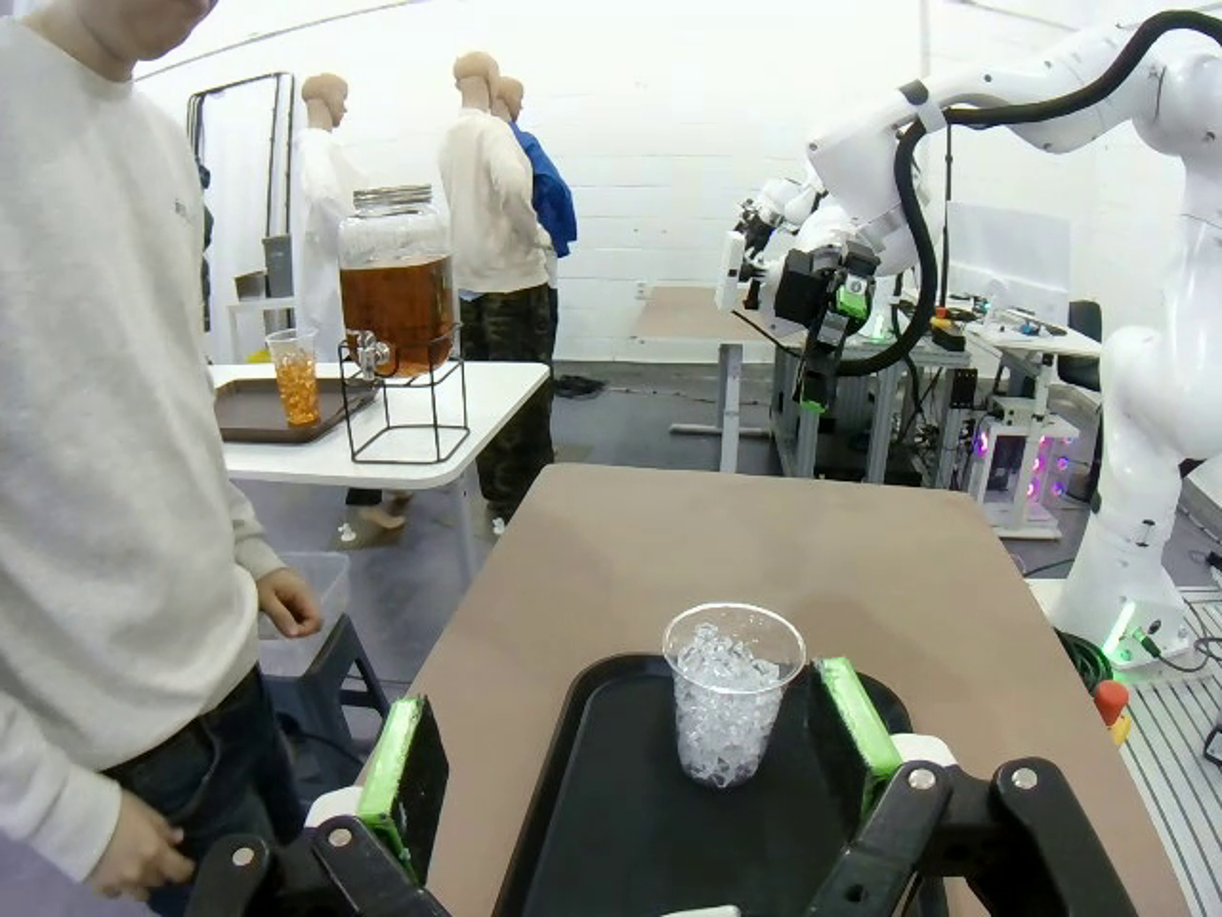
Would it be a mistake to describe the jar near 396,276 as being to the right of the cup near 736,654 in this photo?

yes

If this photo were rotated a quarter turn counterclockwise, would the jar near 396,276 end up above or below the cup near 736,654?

below

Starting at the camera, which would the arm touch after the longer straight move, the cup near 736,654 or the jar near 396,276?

the jar

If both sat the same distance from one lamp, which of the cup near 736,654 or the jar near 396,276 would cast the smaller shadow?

the cup

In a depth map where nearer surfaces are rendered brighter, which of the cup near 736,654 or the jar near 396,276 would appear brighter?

the cup

